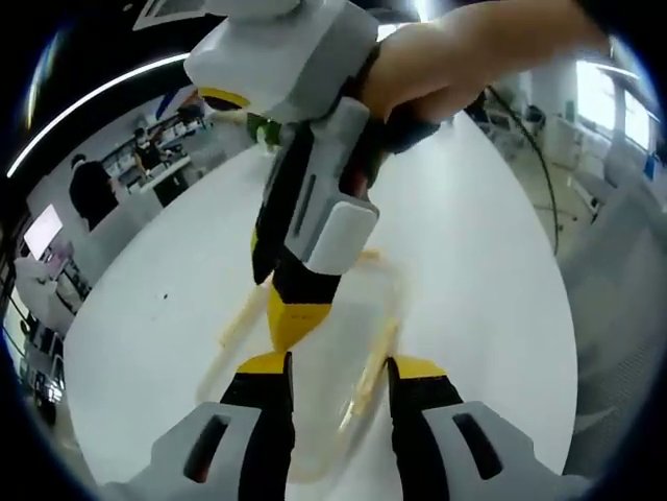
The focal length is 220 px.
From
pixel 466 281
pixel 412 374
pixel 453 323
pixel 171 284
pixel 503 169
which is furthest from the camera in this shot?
pixel 503 169

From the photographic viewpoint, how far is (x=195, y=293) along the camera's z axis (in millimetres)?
291

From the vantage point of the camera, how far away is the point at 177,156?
2.833 metres

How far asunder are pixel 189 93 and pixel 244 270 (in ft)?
16.485

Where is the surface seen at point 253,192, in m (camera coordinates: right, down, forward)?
(-0.226, -0.154, 0.532)

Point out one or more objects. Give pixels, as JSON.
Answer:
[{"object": "white table", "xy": [156, 334]}, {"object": "clear plastic container", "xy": [361, 313]}]

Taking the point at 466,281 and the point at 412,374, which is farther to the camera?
the point at 466,281

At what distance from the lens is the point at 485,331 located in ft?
0.560

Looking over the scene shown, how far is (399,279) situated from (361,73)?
0.697 feet

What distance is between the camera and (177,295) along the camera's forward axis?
0.971ft

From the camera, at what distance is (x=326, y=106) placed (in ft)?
0.221

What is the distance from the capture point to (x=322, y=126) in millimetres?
74

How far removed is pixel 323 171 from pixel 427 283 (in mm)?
196

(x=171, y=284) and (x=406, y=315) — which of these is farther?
(x=171, y=284)

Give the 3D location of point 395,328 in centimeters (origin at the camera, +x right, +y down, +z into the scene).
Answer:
(5.3, 7.4, 20.0)

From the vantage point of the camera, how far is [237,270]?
310mm

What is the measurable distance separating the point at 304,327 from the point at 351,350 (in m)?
0.106

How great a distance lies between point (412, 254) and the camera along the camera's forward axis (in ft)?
0.875
